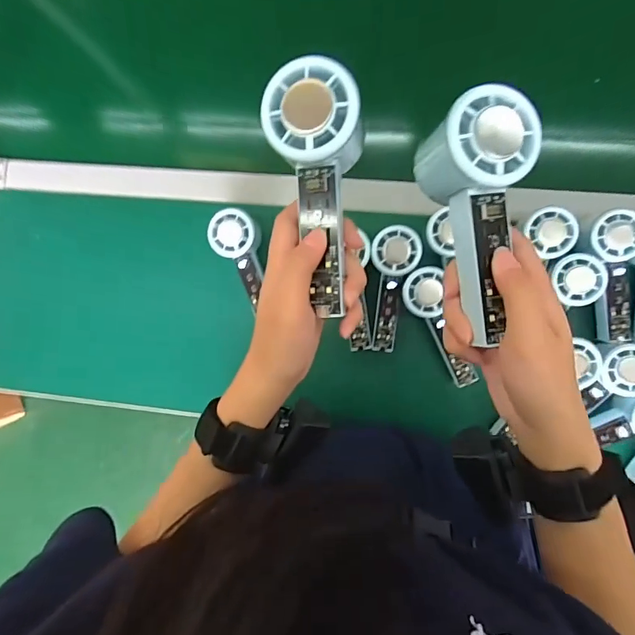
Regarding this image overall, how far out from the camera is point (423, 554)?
10.35 inches

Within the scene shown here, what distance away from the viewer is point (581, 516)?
0.26m

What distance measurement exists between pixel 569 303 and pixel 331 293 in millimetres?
349

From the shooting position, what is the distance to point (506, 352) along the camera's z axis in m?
0.25

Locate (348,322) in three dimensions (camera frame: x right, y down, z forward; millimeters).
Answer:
(21, 4, 286)

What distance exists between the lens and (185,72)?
3.316 ft

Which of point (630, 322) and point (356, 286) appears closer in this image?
point (356, 286)

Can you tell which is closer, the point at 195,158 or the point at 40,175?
the point at 40,175

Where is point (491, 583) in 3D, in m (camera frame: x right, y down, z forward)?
(0.095, 0.145, 0.233)

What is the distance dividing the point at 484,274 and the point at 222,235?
353 mm

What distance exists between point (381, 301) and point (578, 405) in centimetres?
29.2

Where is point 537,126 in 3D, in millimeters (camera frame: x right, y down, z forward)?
(129, -112, 249)

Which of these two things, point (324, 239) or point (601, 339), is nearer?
point (324, 239)

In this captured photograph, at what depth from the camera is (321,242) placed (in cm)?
26.0

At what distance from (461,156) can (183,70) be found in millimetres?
991

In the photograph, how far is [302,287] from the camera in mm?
254

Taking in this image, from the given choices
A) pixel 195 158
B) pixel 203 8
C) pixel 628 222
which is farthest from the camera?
pixel 195 158

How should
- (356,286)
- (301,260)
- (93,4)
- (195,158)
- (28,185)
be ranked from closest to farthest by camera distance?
(301,260) → (356,286) → (28,185) → (93,4) → (195,158)

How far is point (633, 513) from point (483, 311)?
42.1 cm

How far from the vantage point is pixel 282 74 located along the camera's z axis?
25.0 centimetres

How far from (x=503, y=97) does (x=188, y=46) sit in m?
0.96

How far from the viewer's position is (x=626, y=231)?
467 millimetres

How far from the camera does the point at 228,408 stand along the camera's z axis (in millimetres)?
284
